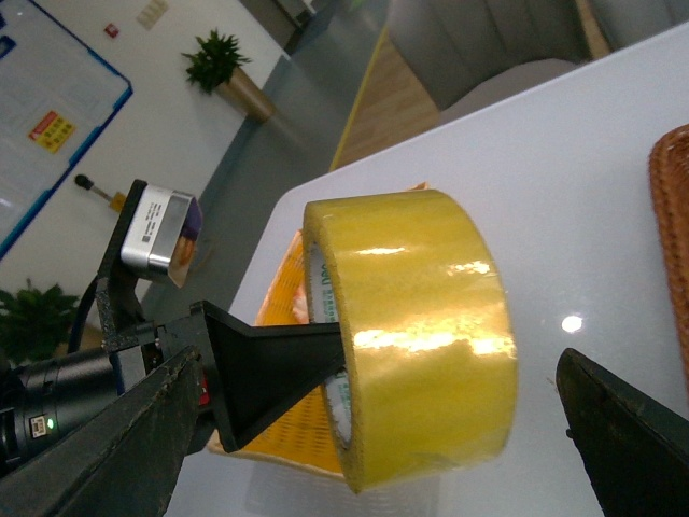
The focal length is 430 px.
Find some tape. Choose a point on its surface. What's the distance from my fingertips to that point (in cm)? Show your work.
Where the fingertips would meet: at (377, 359), depth ≈ 10.0 cm
Tape: at (401, 266), depth ≈ 11.0 cm
Ahead = object depth - fingertip depth = 11.0 - 10.0 = 1.0 cm
Right of the fingertips ≈ 0.7 cm
Down from the fingertips ≈ -2.2 cm
Straight-line distance = sqrt(ahead^2 + right^2 + down^2) = sqrt(1.0^2 + 0.7^2 + (-2.2)^2) = 2.5 cm
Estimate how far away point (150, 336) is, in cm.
14.7
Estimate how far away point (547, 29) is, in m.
1.096
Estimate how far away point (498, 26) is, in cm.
121.0
